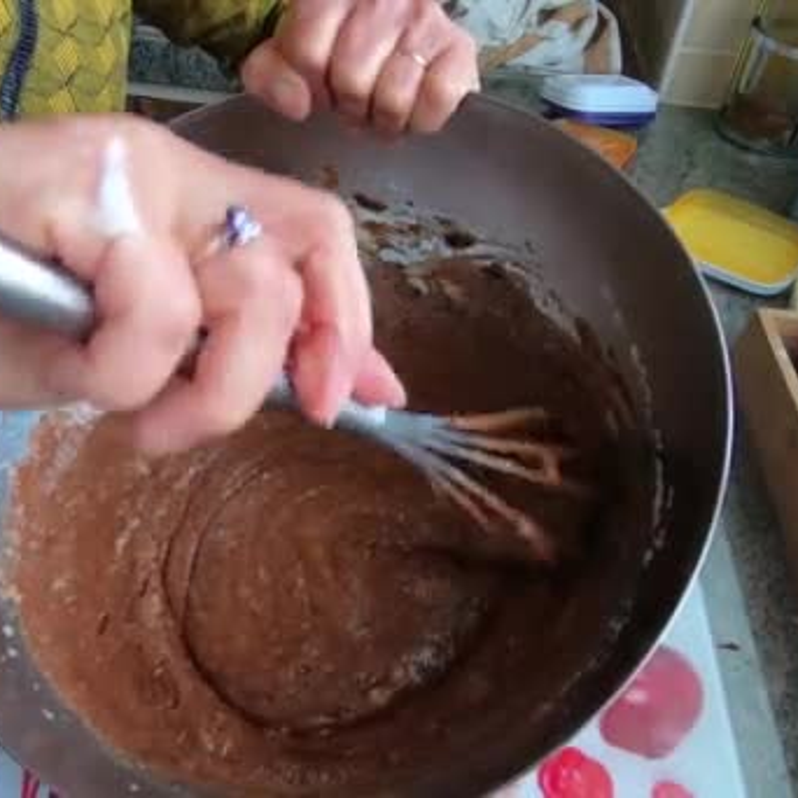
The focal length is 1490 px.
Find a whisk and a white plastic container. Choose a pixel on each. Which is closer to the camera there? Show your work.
Whisk: pixel (71, 309), depth ≈ 50.4 cm
White plastic container: pixel (600, 99), depth ≈ 103.3 cm
Comparison: 50.4 < 103.3
Closer to the camera: whisk
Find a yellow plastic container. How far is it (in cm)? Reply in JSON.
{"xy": [740, 241], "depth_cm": 99.2}
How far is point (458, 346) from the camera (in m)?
0.783
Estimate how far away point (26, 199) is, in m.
0.520
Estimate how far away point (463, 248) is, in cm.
76.3
